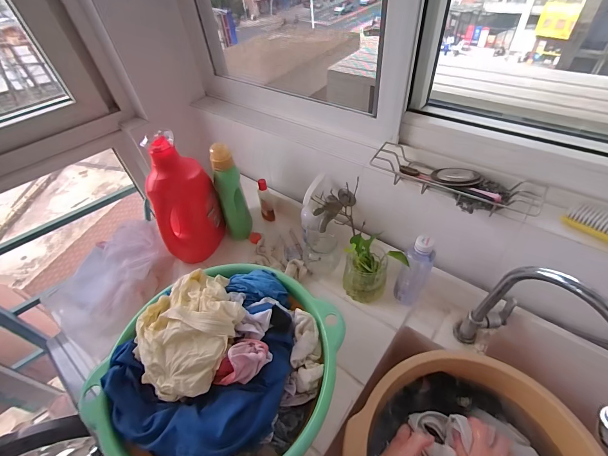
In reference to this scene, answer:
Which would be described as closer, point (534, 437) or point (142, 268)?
point (534, 437)

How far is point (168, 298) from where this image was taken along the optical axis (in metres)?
0.55

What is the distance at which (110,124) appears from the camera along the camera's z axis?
929 millimetres

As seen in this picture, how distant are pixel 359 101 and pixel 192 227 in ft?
2.12

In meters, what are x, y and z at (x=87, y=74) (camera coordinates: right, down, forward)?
(-0.589, -0.417, 0.830)

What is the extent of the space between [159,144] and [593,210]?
780 millimetres

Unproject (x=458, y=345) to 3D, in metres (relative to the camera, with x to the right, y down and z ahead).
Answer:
(0.321, 0.244, 0.635)

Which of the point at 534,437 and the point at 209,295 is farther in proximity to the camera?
the point at 534,437

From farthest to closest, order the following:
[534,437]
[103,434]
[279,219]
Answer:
[279,219], [534,437], [103,434]

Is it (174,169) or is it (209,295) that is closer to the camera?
(209,295)

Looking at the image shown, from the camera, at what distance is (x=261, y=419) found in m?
0.41

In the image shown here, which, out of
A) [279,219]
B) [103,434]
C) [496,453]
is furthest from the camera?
[279,219]

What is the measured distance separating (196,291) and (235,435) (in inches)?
8.53

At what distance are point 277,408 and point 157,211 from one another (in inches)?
18.58

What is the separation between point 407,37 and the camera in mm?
501

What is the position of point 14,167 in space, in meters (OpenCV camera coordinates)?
(-0.770, -0.160, 0.813)

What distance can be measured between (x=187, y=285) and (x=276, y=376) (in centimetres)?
21.3

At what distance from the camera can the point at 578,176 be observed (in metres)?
0.51

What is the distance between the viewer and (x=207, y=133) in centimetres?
100.2

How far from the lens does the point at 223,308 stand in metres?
0.47

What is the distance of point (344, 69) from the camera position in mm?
937

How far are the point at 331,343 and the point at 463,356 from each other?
0.31 meters

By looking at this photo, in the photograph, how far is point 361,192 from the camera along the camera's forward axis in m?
0.74
